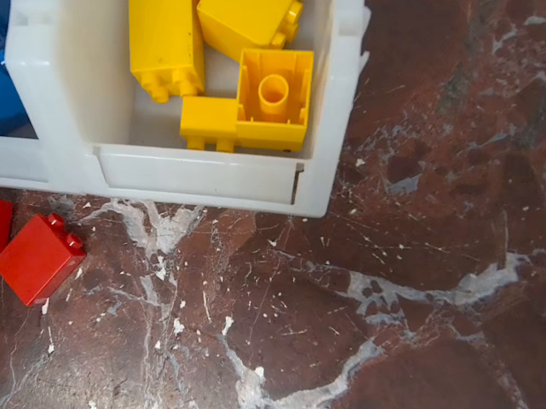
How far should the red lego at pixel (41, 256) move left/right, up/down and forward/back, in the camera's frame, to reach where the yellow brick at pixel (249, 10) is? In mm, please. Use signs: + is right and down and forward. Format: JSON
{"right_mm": 113, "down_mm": -110, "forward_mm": -31}
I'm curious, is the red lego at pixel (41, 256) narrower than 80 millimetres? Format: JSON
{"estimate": true}
